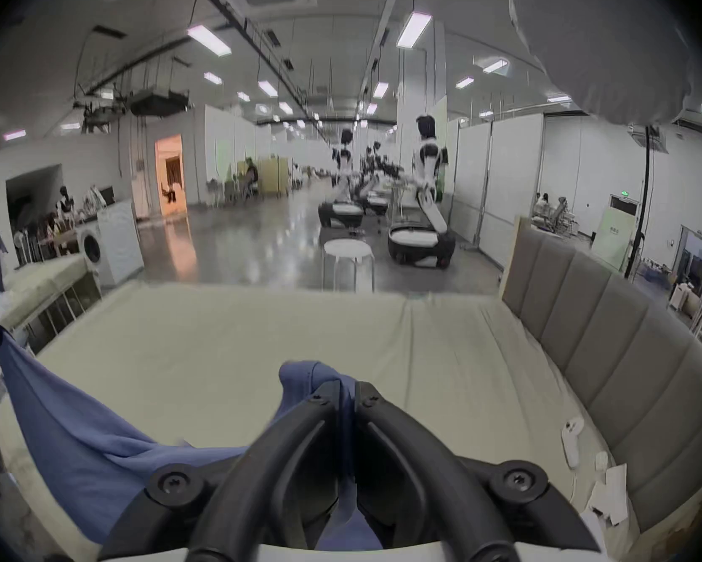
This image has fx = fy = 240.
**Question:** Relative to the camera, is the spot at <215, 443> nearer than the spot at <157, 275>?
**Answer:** Yes.

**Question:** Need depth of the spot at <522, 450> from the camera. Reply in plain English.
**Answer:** The spot at <522, 450> has a depth from the camera of 0.35 m.

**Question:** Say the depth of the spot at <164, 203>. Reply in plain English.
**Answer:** The camera sees the spot at <164, 203> at a depth of 5.81 m.

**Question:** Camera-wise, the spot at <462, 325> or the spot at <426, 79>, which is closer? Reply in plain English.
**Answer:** Of the spot at <462, 325> and the spot at <426, 79>, nearest the camera position is the spot at <462, 325>.

